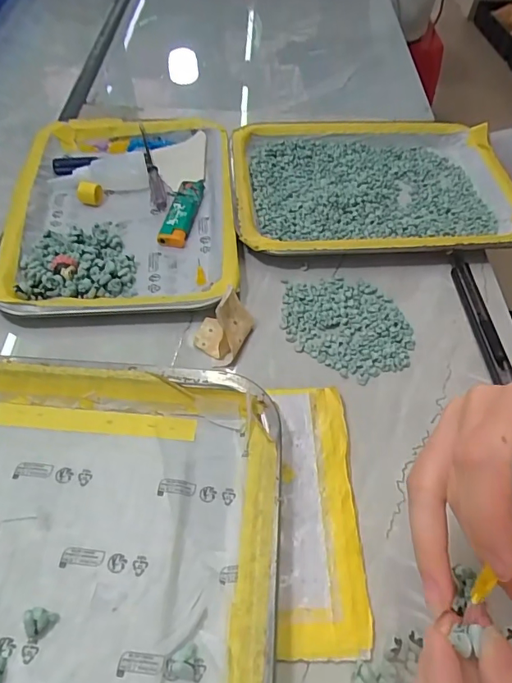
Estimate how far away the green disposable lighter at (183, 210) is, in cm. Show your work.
Edges: (195, 181), (169, 246)
Actual size ≈ 6.3 cm
Size in the image = √((195 − 169)² + (246 − 181)²) = 70 px
Focal length ≈ 480 px
Depth = focal length × actual size ÷ size in the image = 480 × 6.3 ÷ 70 = 43.2 cm
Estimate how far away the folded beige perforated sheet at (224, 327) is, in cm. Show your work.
Edges: (236, 294), (196, 347)
Actual size ≈ 4.9 cm
Size in the image = √((236 − 196)² + (347 − 294)²) = 66 px
Depth = focal length × actual size ÷ size in the image = 480 × 4.9 ÷ 66 = 35.6 cm
